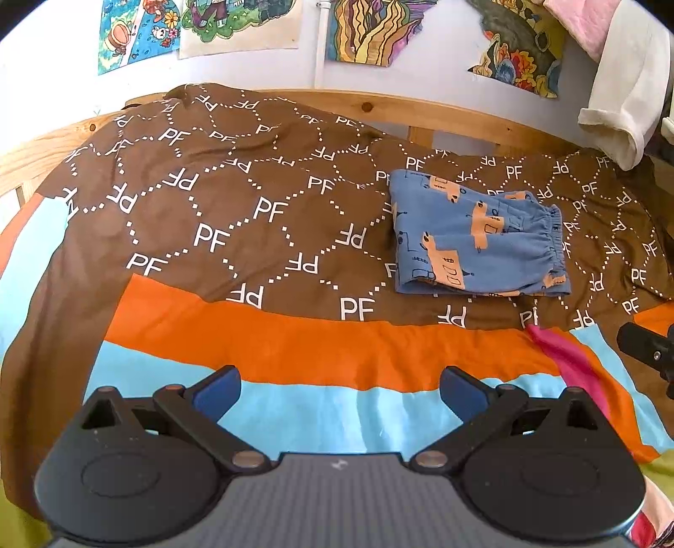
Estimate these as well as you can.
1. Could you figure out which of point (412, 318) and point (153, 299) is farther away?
point (412, 318)
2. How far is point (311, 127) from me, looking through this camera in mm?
444 mm
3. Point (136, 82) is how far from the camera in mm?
482 mm
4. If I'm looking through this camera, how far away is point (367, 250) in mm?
377 mm
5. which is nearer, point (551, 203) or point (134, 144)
point (134, 144)
